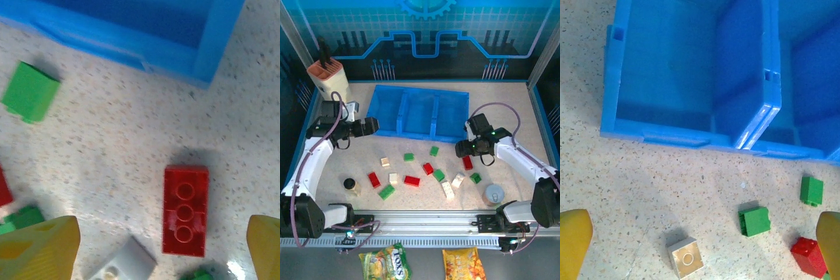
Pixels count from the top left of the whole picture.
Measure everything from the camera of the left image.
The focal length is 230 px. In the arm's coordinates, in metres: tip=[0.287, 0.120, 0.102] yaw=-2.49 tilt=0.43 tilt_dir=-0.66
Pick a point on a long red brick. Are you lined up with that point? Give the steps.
Long red brick: at (185, 210)
Spot straight below the gripper: (174, 185)
Error right in the picture ≈ 0.008 m
Error up in the picture ≈ -0.019 m
Picture right, in the arm's axes = (cos(yaw), sin(yaw)) = (cos(-2.49), sin(-2.49)) = (-0.795, -0.606)
Picture up, in the arm's axes = (-sin(yaw), cos(yaw)) = (0.606, -0.795)
Move = error right × picture right + error up × picture up = 0.008 × (-0.795, -0.606) + (-0.019) × (0.606, -0.795) = (-0.018, 0.010) m
Target = tip + move = (0.287, 0.120) + (-0.018, 0.010) = (0.269, 0.130) m
Length of the move = √((-0.018)² + 0.010²) = 0.021 m
Lined up (within 0.02 m)? 0.021 ≥ 0.02, so no
